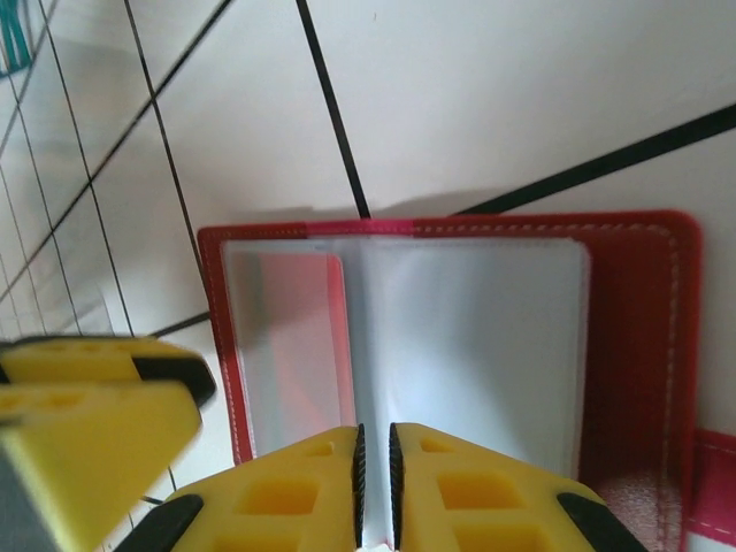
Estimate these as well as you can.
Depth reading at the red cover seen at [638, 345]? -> 3.5 in.
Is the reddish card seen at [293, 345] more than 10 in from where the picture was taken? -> No.
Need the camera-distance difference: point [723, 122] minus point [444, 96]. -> -1.3 in.
